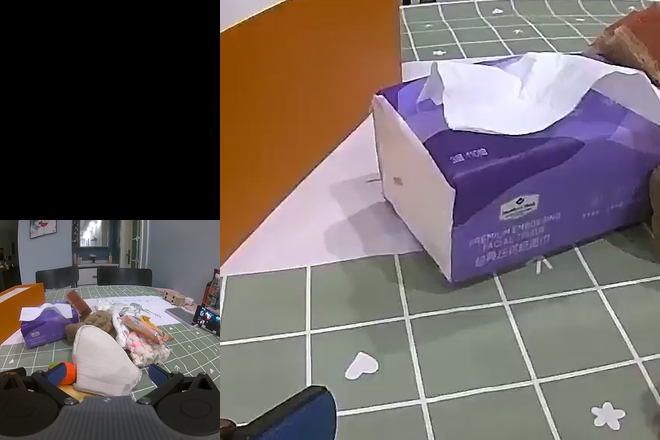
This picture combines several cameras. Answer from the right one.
Depth estimate for the checked tablecloth seen at (429, 356), please. A rough figure will do. Tell me briefly. Around 0.25 m.
Depth estimate for the spot at pixel (559, 47), please. A rough figure will do. Tell me briefly. Around 0.58 m.
Depth estimate for the spot at pixel (352, 395), please. A rough figure will do. Tell me briefly. Around 0.23 m.
Depth estimate for the spot at pixel (647, 401), please. A rough figure will do. Tell me briefly. Around 0.22 m.
Depth estimate for the spot at pixel (543, 201), please. A rough figure will do. Tell me briefly. Around 0.26 m.
